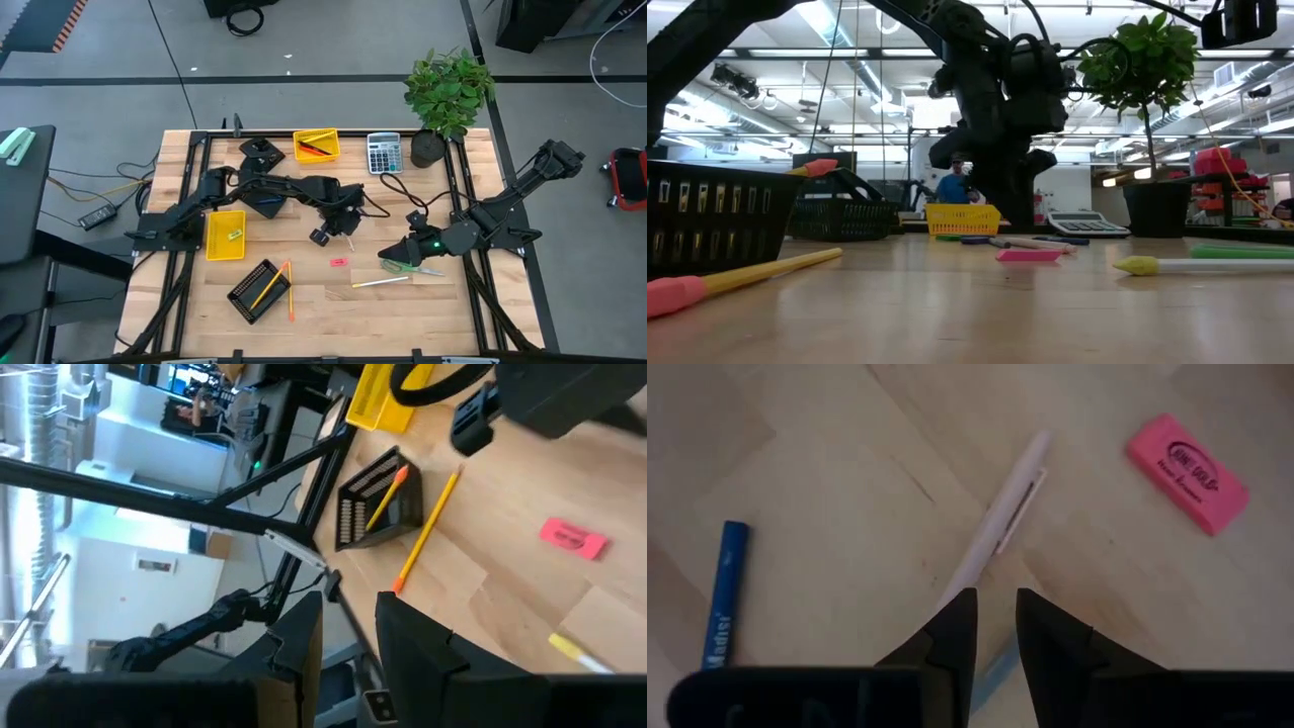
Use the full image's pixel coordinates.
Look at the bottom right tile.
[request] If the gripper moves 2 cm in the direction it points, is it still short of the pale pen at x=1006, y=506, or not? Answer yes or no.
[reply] Yes.
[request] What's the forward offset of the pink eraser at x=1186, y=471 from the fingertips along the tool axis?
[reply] 3.3 cm.
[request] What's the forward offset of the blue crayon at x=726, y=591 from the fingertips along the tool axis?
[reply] 1.7 cm.
